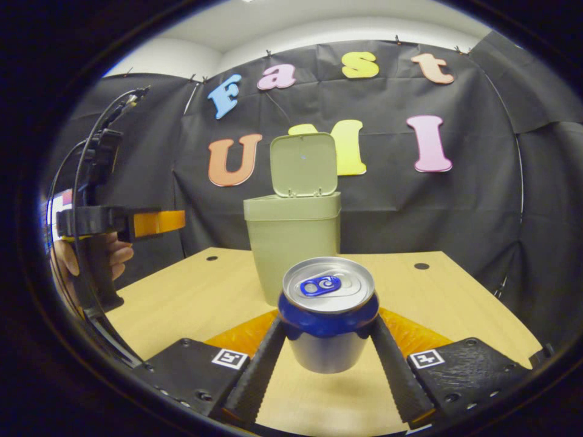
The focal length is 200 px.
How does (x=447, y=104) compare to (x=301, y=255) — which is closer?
(x=301, y=255)

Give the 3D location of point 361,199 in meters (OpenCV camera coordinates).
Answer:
(0.281, -0.091, 0.752)

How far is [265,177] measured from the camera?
0.899 metres

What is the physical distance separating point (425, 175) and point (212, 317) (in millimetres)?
888

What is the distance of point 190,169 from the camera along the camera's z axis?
967 millimetres

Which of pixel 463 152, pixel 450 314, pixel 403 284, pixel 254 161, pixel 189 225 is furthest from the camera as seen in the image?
pixel 189 225

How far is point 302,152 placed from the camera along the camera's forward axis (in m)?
0.519

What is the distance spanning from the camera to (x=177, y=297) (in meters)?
0.470

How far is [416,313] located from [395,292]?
0.361 ft

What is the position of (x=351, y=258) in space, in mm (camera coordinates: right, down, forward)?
(228, 176, 711)

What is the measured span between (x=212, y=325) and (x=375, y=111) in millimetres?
1029

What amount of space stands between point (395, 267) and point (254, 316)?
473 mm

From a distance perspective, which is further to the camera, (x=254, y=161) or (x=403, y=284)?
(x=254, y=161)

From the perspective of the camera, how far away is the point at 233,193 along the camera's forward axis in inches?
36.97

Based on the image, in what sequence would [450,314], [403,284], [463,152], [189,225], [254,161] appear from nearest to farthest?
[450,314], [403,284], [463,152], [254,161], [189,225]

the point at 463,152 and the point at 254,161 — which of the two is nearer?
the point at 463,152

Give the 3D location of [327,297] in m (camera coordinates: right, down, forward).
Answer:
(0.019, 0.050, 0.099)

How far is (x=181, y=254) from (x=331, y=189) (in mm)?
975

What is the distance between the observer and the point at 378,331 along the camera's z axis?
94 mm

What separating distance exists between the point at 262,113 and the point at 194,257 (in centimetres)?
87.6

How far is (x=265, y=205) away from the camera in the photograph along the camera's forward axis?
383 millimetres

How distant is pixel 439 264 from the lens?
511mm

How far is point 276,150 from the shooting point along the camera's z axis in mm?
535
